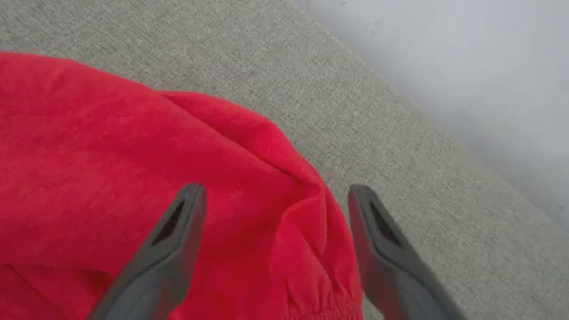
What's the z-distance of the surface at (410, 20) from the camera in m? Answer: 0.275
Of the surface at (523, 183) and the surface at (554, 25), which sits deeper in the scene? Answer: surface at (523, 183)
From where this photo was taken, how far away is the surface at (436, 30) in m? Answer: 0.268
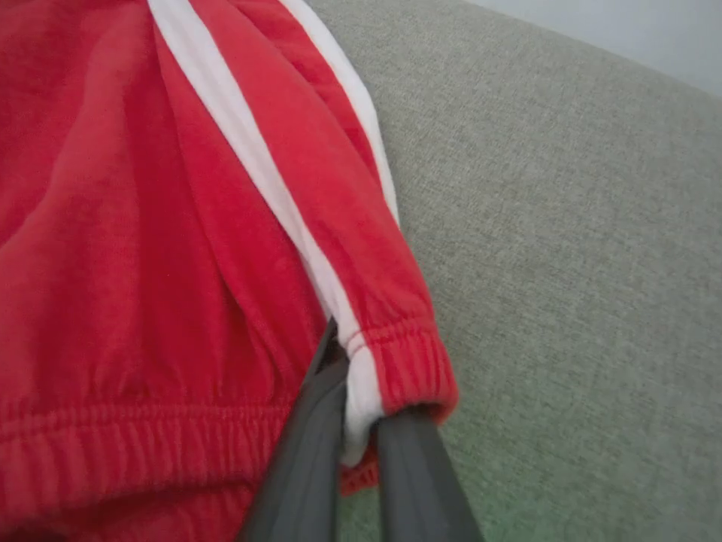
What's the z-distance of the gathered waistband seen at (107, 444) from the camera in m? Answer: 0.088
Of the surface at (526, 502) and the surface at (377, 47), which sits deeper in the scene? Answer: surface at (377, 47)
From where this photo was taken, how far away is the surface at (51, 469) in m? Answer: 0.081
